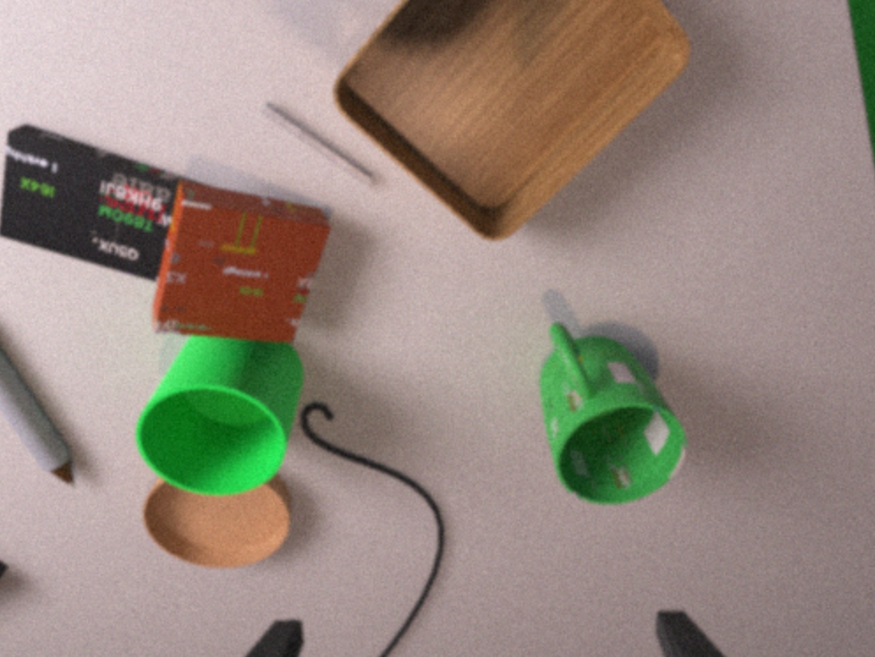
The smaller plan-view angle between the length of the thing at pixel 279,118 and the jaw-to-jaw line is 39°.
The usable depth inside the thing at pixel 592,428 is 6.9 cm.
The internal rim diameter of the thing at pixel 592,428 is 7.0 cm.
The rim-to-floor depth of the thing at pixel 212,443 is 5.6 cm.
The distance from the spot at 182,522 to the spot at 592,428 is 29.4 cm.
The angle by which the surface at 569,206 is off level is 0°.
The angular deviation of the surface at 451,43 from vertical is 90°.
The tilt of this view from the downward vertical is 31°.
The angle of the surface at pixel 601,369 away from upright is 3°.
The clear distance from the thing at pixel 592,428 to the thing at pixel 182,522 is 18.5 cm.
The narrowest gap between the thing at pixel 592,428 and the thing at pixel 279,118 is 12.9 cm.
